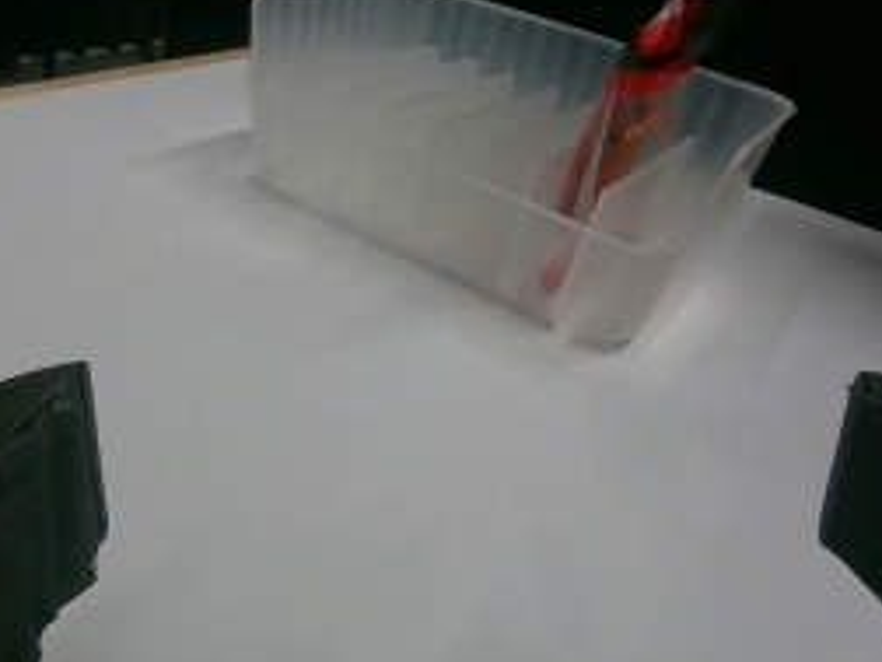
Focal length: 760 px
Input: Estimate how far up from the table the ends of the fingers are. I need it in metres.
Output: 0.096 meters
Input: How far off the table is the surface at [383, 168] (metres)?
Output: 0.040 meters
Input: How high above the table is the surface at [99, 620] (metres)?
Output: 0.000 meters
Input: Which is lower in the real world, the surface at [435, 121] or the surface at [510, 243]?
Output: The surface at [510, 243]
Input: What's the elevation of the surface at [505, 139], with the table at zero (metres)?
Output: 0.063 meters
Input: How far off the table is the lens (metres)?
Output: 0.166 meters
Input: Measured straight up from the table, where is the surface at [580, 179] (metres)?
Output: 0.056 meters
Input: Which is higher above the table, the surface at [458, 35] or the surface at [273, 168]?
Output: The surface at [458, 35]
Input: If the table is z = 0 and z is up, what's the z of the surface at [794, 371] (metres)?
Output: 0.000 meters
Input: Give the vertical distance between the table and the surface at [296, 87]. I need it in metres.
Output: 0.059 meters
